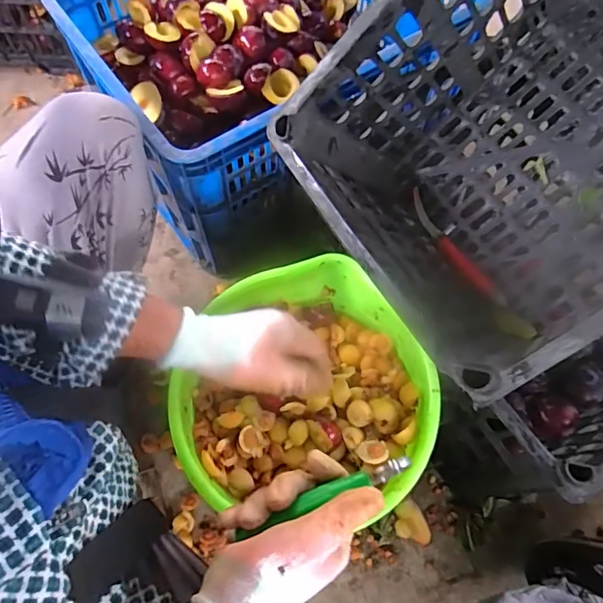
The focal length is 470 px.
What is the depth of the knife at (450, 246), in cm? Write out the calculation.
Edge pixels: (412, 189), (504, 306)
Physical size across the view: about 20.2 cm
Size in the image = sqrt((504 - 412)^2 + (306 - 189)^2) = 149 px
Depth = focal length * physical size / size in the image = 470 * 20.2 / 149 = 63.7 cm
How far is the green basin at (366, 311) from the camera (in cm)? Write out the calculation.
Edge pixels: (167, 393), (440, 393)
Physical size across the view: about 29.3 cm
Size in the image = 440 - 167 = 273 px
Depth = focal length * physical size / size in the image = 470 * 29.3 / 273 = 50.4 cm
